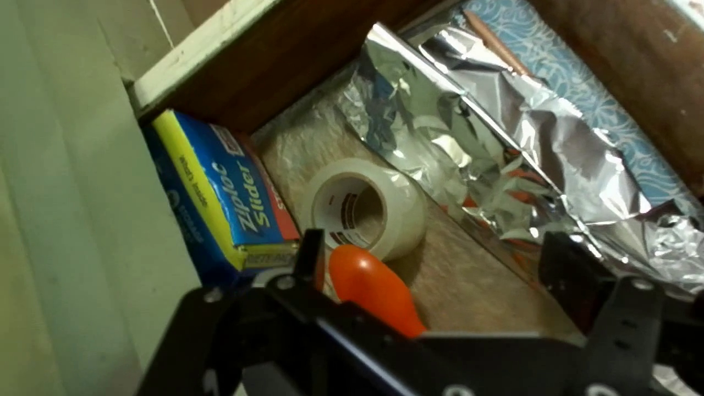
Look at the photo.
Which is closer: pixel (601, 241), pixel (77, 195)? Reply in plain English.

Pixel (77, 195) is nearer the lens.

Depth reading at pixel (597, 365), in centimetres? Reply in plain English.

That's 7.6 centimeters.

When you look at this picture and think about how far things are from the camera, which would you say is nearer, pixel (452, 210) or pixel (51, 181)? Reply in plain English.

The closer one is pixel (51, 181).

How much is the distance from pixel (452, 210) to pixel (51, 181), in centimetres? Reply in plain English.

Roughly 17.7 centimeters in a straight line.

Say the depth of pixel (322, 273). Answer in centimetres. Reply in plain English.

I'd say 14.5 centimeters.

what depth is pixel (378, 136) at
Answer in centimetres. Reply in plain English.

23.6 centimeters, roughly.

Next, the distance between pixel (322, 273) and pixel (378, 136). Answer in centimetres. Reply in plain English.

roughly 11.4 centimeters

